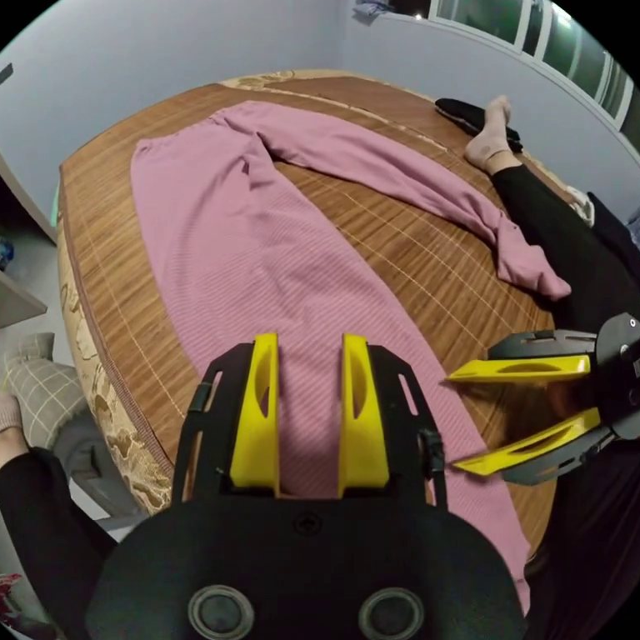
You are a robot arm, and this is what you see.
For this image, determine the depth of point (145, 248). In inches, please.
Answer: Roughly 10.5 inches from the viewpoint.
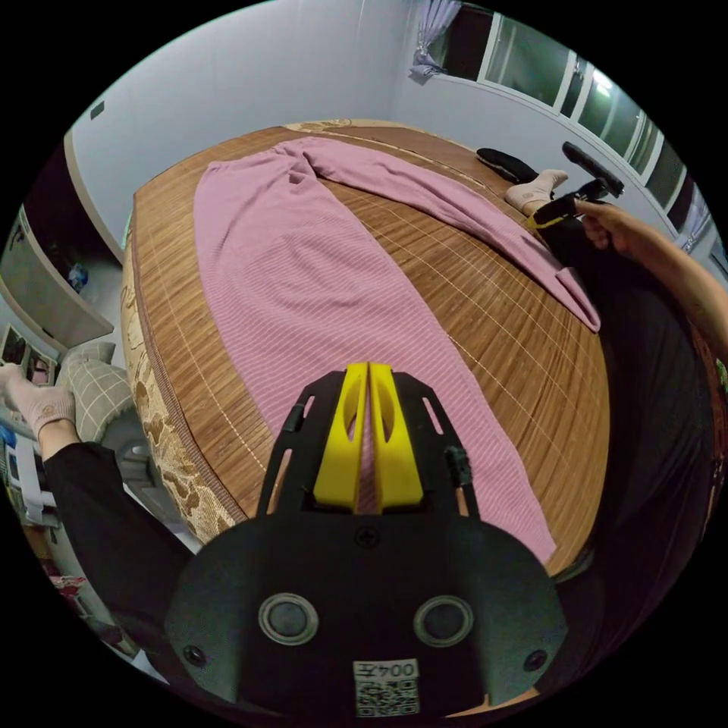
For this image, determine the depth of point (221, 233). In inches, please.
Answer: Roughly 9.4 inches from the viewpoint.
